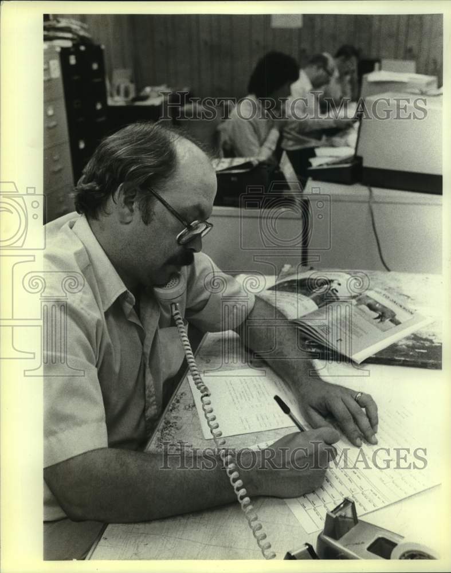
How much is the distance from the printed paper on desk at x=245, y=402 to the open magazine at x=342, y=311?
Approx. 0.25 m.
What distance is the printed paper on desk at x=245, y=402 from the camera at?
Approx. 1.37 m.
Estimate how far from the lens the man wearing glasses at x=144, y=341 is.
Approx. 1.39 m.
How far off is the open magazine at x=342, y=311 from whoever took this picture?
Approx. 1.46 m.
